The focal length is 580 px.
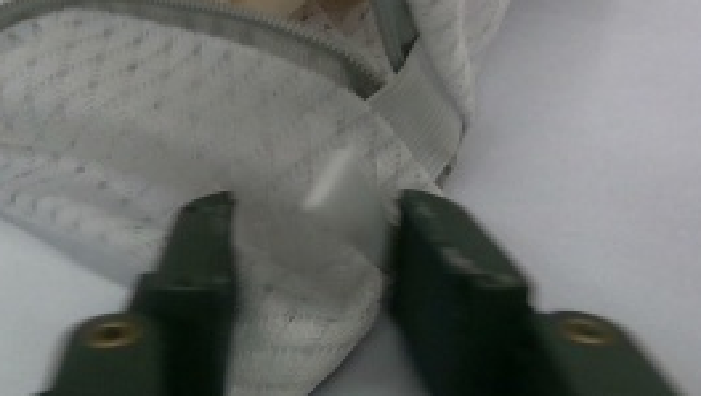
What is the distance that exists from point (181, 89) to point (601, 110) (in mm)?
92

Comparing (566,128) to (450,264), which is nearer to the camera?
(450,264)

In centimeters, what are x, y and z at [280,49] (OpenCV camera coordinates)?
(-1.5, -3.0, 11.8)

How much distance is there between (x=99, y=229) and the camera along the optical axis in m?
0.100

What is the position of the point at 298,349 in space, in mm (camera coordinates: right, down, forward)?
(-8, 23, 85)

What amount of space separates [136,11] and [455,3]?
0.218 feet

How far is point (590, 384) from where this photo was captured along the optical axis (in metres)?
0.061

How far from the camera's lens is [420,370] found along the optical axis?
0.084 m

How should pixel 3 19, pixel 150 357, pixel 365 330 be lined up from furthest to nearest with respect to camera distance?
pixel 3 19, pixel 365 330, pixel 150 357

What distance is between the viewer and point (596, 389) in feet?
0.199

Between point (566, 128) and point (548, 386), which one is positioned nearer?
point (548, 386)

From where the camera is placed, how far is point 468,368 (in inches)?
2.87

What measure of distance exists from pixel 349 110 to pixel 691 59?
8.9cm

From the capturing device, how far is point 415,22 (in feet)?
0.336

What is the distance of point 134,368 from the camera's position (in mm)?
60

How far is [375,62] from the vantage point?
0.409ft

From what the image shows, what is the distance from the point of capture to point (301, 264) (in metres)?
0.093

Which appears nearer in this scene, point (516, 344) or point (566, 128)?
point (516, 344)

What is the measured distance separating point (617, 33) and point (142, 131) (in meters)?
0.115

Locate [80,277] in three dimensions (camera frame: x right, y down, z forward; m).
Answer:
(-0.048, 0.014, 0.097)

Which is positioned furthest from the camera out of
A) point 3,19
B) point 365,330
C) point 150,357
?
point 3,19

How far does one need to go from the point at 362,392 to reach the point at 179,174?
5.0cm
